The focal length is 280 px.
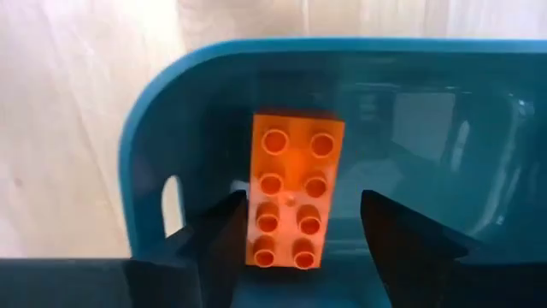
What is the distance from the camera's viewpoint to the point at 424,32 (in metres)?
0.122

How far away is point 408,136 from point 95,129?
0.474 ft

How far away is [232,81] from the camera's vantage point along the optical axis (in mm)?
114

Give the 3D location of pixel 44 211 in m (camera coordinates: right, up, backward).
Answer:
(-0.105, -0.025, -0.124)

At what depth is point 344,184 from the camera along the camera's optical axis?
14.1 centimetres

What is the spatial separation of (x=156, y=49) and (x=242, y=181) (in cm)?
6.7

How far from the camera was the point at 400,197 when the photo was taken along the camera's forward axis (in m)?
0.145

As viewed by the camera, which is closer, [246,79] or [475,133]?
[246,79]

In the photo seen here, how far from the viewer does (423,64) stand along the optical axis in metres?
0.121

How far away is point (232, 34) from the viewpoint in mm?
112

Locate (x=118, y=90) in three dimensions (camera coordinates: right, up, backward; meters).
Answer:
(-0.065, 0.027, -0.113)

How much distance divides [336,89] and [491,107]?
0.080 metres

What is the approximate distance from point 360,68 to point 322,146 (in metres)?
0.048

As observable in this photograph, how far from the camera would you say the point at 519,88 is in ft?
0.428

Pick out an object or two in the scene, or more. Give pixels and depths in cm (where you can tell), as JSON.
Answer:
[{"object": "orange-red studded brick", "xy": [294, 192], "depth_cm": 10.1}, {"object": "blue tray", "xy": [162, 128]}]

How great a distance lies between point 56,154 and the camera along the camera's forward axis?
0.117 m

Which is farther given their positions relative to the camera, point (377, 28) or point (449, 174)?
point (449, 174)
